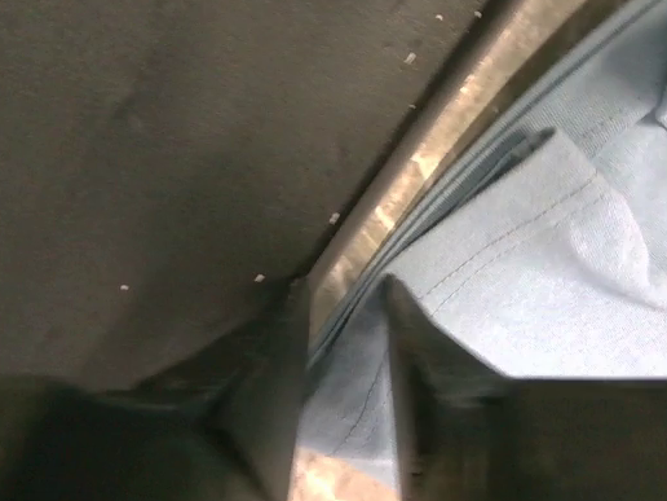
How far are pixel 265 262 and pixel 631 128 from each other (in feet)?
0.36

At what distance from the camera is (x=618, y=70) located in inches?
5.15

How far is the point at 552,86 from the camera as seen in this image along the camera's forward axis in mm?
132

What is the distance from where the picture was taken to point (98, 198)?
13.1 centimetres

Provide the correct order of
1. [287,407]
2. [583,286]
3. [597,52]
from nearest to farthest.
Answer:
1. [287,407]
2. [597,52]
3. [583,286]

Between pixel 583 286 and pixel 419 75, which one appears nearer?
pixel 419 75

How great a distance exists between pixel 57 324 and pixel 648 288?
0.566 ft

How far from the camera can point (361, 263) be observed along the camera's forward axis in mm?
150

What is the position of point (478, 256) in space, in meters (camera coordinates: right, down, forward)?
(0.042, 0.002, 0.146)

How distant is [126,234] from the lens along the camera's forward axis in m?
0.14

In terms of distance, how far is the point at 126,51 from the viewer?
119mm

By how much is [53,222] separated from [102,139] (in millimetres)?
26

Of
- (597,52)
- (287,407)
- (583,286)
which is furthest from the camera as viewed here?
(583,286)

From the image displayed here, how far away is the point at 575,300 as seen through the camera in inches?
6.06

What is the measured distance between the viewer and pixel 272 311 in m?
0.12

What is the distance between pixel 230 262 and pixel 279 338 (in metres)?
0.05

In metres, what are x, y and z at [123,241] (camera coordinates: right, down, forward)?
(-0.055, -0.002, 0.137)

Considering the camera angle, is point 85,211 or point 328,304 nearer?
point 85,211

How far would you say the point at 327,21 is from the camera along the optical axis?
121 millimetres

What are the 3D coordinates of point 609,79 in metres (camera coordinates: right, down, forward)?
(0.075, -0.047, 0.132)

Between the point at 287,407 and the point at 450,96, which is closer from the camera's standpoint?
the point at 287,407

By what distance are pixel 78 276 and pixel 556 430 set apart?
0.14 metres

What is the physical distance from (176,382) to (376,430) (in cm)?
10.4
